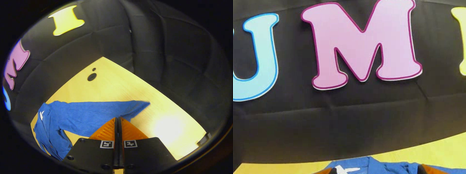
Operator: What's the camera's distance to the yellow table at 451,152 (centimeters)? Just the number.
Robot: 55.0
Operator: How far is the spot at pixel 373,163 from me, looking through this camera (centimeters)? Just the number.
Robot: 59.2
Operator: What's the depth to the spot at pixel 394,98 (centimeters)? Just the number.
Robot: 59.9
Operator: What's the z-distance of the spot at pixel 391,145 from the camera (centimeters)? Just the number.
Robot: 65.5
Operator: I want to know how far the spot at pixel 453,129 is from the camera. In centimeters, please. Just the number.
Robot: 64.1
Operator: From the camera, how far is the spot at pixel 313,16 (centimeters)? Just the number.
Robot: 53.1
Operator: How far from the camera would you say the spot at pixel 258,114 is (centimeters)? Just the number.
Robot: 60.4
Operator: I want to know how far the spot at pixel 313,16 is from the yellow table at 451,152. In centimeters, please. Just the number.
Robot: 74.2
